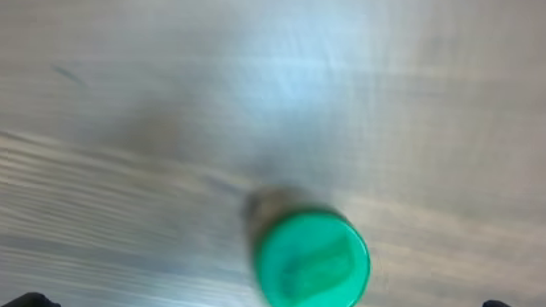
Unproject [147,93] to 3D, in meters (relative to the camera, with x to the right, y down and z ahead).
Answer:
(-0.083, -0.040, 0.285)

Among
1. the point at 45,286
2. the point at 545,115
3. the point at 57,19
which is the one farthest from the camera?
the point at 545,115

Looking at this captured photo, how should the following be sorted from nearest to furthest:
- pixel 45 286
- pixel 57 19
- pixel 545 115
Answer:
1. pixel 57 19
2. pixel 45 286
3. pixel 545 115

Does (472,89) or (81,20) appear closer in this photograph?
(81,20)

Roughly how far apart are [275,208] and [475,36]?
18.5 cm

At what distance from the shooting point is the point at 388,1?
29.6 cm

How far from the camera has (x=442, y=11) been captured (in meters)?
0.301

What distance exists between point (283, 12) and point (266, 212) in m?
0.137

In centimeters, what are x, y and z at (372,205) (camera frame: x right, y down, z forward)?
(7.2, 3.8, 31.4)

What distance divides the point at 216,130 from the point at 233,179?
0.036 m

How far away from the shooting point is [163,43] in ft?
0.924

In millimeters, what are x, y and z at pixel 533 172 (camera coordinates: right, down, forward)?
(197, 15, 326)

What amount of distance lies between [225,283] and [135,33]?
0.183 metres

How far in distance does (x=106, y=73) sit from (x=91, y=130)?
0.127ft

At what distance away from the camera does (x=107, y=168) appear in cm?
28.8

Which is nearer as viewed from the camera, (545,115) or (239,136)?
(239,136)

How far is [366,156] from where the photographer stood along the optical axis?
12.16 inches

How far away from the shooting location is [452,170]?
1.044ft

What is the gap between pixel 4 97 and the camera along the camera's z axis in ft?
0.899

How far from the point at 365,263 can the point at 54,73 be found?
8.89 inches

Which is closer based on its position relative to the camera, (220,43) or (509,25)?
(220,43)

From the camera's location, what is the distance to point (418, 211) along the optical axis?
31.9cm

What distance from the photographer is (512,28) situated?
1.014 feet
